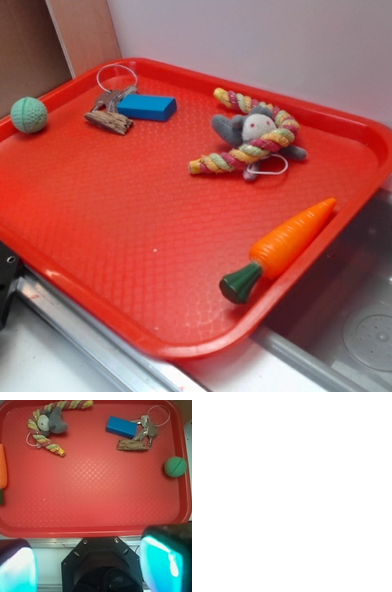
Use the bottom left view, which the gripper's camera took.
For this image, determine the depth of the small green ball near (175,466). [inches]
About 11.3 in.
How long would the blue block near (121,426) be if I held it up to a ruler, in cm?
About 6.4 cm.
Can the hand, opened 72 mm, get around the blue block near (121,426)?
Yes.
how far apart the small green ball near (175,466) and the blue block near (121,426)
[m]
About 0.138 m.
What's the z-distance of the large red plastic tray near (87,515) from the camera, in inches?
About 11.6 in.
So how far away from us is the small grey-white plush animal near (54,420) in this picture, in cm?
About 28.9 cm.
